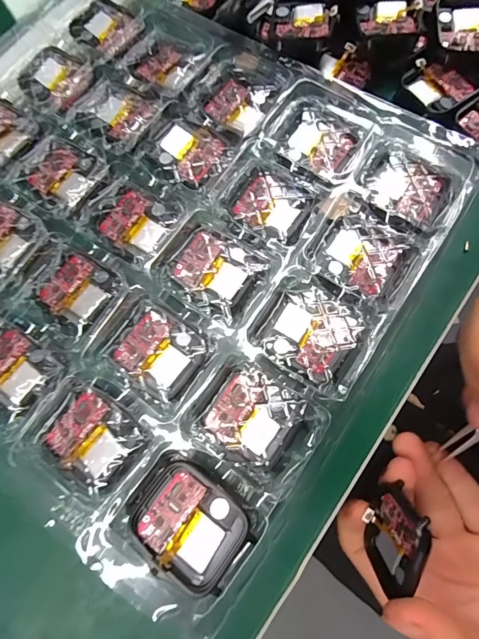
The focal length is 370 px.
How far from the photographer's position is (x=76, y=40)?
0.780ft

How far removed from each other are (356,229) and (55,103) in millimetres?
196

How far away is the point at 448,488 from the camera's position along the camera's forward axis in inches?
7.91

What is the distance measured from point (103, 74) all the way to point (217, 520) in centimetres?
25.5

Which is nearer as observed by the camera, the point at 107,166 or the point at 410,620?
the point at 410,620

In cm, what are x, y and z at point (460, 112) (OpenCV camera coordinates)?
(12.8, -12.0, 21.2)

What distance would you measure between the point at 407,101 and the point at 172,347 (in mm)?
197

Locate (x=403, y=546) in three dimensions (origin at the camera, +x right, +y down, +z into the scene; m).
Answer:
(0.075, 0.104, 0.167)

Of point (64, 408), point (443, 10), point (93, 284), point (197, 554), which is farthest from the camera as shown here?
point (443, 10)

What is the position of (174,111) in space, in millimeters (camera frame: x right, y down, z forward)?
(-37, -118, 209)

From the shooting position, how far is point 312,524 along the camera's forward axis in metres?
0.167

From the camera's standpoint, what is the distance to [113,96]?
0.719 ft

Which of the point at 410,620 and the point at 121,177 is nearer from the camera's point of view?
the point at 410,620

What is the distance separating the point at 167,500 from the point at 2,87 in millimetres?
258

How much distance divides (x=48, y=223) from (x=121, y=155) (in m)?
0.055

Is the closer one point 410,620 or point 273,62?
point 410,620

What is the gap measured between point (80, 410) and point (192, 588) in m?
0.092

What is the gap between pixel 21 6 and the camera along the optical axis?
4.775 ft

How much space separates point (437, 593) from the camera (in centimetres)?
19.7

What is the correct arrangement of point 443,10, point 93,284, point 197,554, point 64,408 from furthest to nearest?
1. point 443,10
2. point 93,284
3. point 64,408
4. point 197,554

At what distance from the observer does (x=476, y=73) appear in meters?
0.221

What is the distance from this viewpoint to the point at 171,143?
21.3 centimetres

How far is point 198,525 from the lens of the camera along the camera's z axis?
0.151 metres
